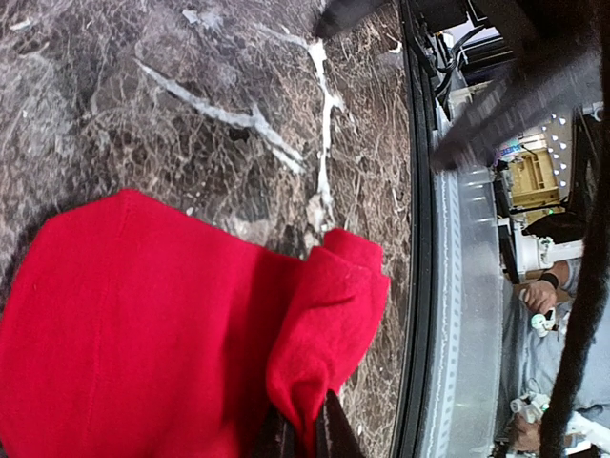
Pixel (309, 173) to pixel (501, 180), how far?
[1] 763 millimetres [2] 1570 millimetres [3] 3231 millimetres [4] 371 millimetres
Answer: 1
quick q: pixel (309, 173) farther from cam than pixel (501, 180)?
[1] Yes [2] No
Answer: 2
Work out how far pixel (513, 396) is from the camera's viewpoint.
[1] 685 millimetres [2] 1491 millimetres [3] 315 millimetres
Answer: 1
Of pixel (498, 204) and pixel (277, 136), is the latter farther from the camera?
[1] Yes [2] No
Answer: 2
